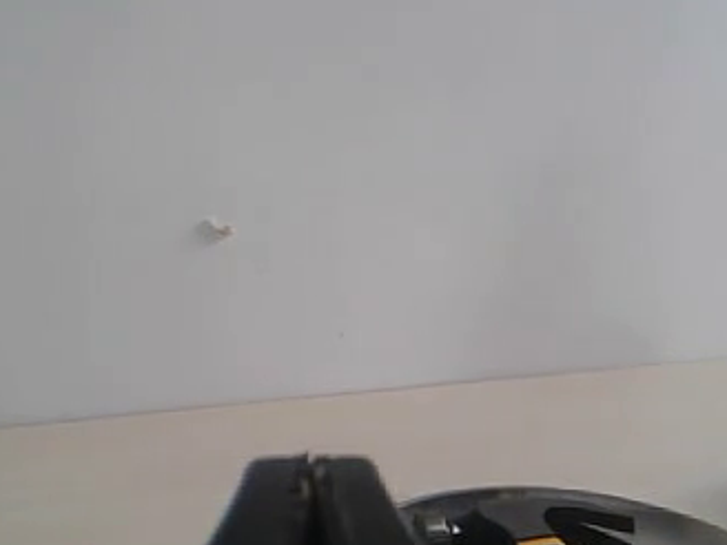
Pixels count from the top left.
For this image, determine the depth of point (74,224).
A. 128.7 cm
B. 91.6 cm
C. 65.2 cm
C.
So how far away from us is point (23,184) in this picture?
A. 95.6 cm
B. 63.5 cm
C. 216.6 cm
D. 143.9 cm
B.
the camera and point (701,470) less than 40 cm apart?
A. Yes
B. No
B.
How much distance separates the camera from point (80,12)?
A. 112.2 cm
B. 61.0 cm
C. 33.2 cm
B.
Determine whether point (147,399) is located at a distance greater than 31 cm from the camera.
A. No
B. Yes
B.
